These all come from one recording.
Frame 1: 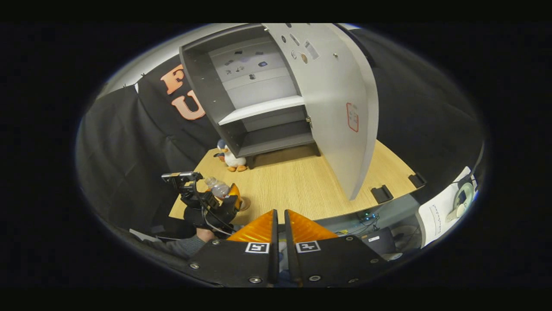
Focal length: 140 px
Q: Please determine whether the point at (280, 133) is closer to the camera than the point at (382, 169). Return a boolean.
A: false
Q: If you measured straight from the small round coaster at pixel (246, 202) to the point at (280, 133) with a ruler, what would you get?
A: 47.9 cm
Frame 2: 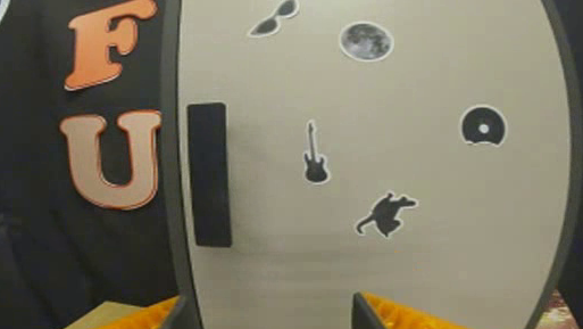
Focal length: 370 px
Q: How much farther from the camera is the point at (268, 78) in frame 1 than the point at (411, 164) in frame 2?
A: 45.4 cm
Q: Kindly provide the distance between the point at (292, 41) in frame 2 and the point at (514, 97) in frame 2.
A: 16.9 cm
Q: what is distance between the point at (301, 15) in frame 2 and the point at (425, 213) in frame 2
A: 17.9 cm
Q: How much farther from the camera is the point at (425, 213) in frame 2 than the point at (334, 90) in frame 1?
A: 6.0 cm
